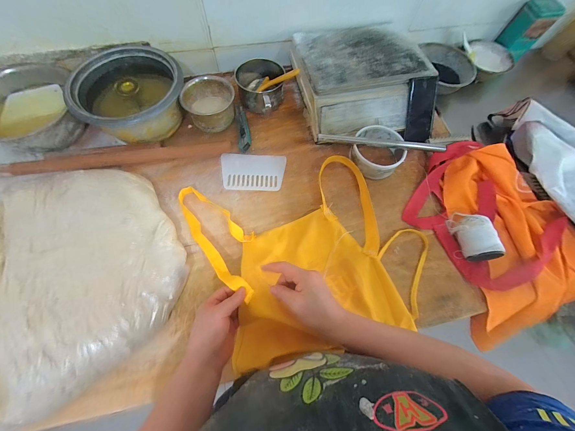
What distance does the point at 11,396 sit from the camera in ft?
1.27

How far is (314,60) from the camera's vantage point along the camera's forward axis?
2.053 feet

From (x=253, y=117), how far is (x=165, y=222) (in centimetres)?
37.7

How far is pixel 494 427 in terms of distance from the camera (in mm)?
200

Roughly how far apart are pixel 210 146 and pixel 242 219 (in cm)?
23.0

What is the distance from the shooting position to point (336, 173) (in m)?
0.63

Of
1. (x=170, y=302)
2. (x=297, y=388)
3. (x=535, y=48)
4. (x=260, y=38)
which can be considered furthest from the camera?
(x=535, y=48)

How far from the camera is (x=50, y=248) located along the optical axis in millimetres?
440

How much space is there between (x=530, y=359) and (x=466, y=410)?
1454 mm

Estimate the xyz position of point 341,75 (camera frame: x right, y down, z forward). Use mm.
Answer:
(131, -343, 600)

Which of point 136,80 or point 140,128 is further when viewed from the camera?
point 136,80

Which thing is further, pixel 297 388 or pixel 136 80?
pixel 136 80

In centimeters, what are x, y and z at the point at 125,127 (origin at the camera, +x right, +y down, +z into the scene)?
(-37.4, -20.2, 56.4)

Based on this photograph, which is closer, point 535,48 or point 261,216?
point 261,216

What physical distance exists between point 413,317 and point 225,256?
0.42m

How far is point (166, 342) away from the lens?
0.46 meters

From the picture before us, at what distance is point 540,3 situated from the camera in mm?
660

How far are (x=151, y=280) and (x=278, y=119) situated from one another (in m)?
0.51

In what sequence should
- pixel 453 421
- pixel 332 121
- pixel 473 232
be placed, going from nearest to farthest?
pixel 453 421, pixel 473 232, pixel 332 121

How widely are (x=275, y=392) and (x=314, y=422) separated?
0.06 meters

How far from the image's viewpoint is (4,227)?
0.45 metres

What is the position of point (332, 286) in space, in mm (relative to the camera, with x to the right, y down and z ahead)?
(93, 148, 510)

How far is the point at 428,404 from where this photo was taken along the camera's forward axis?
8.75 inches
